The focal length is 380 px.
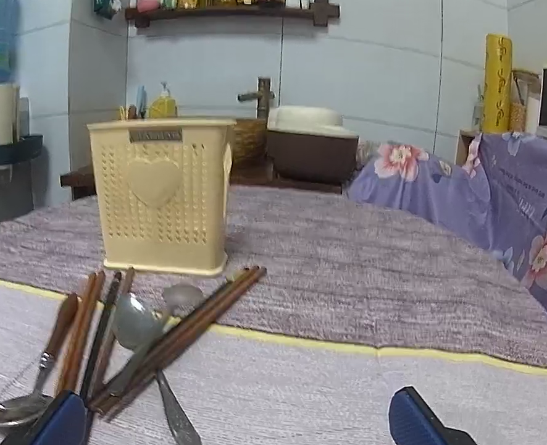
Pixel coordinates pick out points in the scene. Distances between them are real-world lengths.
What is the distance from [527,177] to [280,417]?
3.147 feet

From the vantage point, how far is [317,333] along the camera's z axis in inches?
11.60

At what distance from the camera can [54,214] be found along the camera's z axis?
57.1 centimetres

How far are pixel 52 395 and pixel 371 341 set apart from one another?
24.0 cm

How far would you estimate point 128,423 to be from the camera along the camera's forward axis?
0.184 m

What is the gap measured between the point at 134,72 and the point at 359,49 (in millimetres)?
850

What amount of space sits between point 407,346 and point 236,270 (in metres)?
0.198

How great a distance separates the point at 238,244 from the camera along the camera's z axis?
478mm

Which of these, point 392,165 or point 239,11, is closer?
point 392,165

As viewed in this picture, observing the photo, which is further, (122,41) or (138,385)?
(122,41)

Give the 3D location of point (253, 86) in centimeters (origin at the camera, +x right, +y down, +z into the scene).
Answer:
(-6.5, -50.6, 134.3)

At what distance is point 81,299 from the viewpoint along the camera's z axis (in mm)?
315

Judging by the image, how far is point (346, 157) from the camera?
93.3 centimetres

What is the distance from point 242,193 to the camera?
755 millimetres

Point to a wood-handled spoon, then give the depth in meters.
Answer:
[20, 409], 0.161 meters

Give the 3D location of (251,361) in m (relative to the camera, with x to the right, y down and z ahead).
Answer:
(-0.015, 0.097, 0.254)

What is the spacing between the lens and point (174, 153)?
0.346 metres

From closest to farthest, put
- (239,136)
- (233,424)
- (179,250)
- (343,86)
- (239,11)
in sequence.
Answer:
1. (233,424)
2. (179,250)
3. (239,136)
4. (239,11)
5. (343,86)
